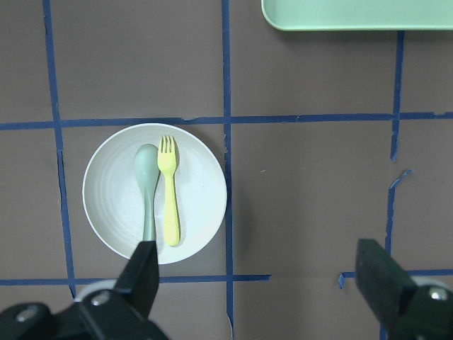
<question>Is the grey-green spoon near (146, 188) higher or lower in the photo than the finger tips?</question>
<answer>higher</answer>
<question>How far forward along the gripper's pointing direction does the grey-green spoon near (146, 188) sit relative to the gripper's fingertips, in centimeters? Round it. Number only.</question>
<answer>30</answer>
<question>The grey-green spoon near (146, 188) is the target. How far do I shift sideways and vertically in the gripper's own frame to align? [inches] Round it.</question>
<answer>left: 5, then down: 2</answer>
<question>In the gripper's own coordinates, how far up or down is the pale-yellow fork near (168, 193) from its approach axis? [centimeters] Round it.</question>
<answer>down: 6</answer>
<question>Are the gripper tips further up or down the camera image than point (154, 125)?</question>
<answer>down</answer>
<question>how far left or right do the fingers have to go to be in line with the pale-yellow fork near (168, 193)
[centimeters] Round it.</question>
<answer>left: 11</answer>
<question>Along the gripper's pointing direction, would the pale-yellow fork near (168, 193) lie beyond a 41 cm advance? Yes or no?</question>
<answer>no</answer>
